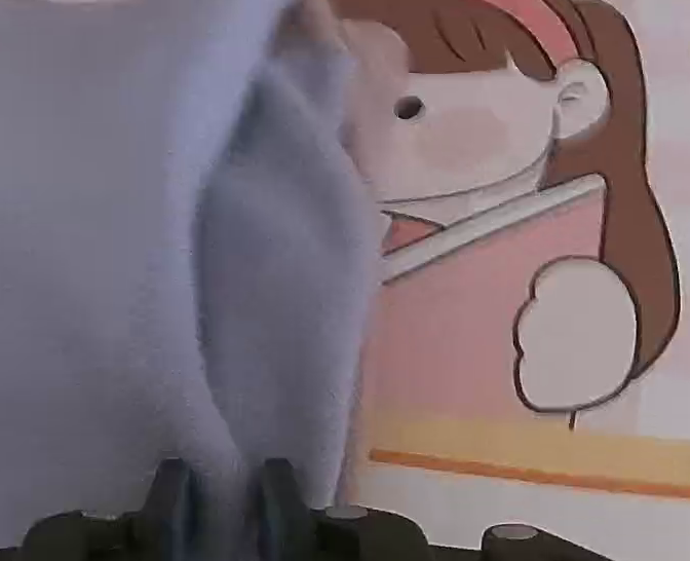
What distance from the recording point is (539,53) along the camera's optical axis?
0.839 ft

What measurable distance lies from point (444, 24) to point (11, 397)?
0.668ft

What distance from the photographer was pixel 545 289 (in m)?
0.204

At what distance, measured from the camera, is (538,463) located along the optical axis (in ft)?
0.582

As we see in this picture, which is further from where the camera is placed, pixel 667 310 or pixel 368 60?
pixel 368 60

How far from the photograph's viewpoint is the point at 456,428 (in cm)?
18.8

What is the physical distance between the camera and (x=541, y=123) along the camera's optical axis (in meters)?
0.238

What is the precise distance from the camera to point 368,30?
0.935ft

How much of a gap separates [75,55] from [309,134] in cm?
9.2

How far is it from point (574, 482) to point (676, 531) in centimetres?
2.8

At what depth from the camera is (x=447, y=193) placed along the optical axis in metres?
0.231

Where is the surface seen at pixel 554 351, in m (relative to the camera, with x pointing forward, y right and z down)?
(0.193, 0.055, 0.018)

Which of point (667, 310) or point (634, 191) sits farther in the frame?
point (634, 191)

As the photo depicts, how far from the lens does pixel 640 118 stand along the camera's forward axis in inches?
9.02

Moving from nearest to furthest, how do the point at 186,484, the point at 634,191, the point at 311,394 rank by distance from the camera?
the point at 186,484, the point at 311,394, the point at 634,191

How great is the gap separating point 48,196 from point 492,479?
13.0cm

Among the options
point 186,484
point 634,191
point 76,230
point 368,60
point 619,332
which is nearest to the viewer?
point 186,484

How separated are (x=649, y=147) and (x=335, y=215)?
0.115 metres

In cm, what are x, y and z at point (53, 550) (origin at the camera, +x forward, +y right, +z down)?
(8.1, -3.3, 3.2)

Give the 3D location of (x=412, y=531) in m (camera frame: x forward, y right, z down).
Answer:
(0.093, 0.009, 0.031)

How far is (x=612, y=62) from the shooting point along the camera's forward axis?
246 mm

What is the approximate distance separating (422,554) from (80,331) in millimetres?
100

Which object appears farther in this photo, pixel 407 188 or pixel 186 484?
pixel 407 188
